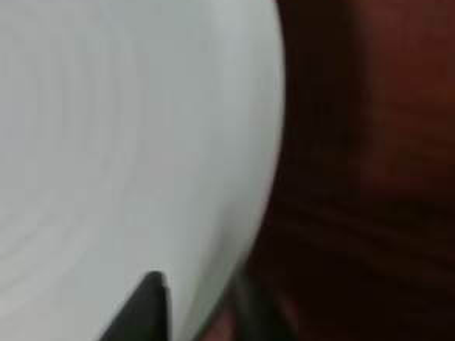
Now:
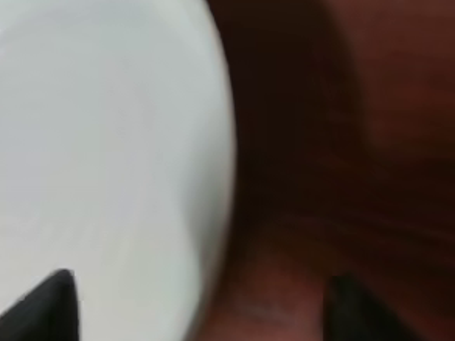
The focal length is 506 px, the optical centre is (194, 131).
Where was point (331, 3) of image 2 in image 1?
out of view
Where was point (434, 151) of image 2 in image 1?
out of view
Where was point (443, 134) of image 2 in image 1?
out of view
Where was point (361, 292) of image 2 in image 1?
on the gripper
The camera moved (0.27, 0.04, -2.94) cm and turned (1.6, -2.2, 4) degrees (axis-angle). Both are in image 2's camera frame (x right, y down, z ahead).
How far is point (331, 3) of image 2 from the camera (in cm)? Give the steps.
Match in image 1: out of view, so can't triangulate
Depth ≈ 18.0 cm
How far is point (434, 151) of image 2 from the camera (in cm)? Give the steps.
Match in image 1: out of view, so can't triangulate
Depth ≈ 15.7 cm
